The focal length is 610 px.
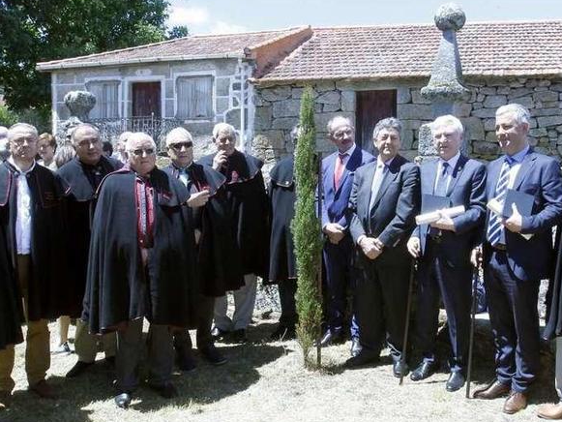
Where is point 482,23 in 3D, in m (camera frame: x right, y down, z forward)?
(5.26, -4.90, 15.67)

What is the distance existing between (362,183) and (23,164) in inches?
103

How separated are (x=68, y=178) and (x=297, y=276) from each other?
202cm

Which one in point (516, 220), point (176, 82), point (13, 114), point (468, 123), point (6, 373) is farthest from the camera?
point (13, 114)

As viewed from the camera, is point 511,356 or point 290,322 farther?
point 290,322

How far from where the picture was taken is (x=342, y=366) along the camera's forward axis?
519 cm

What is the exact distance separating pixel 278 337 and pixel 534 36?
38.6 ft

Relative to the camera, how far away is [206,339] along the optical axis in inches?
217

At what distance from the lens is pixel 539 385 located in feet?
14.5

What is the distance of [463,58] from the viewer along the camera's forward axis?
542 inches

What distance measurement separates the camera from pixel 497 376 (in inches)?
173

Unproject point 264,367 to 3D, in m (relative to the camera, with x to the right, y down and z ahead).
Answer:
(-0.14, 1.35, 5.33)

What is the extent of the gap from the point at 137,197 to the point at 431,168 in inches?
87.8

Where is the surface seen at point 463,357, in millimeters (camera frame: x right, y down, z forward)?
(1394, 1119, 4584)

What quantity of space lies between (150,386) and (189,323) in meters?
0.61

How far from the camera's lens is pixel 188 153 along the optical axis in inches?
203

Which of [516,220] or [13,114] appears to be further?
[13,114]

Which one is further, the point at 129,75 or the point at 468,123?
the point at 129,75

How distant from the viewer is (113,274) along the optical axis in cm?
446

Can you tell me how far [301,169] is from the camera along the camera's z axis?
4.91m

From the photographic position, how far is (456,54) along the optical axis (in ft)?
27.1

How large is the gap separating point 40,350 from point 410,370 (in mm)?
2904

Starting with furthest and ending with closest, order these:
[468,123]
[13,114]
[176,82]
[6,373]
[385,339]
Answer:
1. [13,114]
2. [176,82]
3. [468,123]
4. [385,339]
5. [6,373]
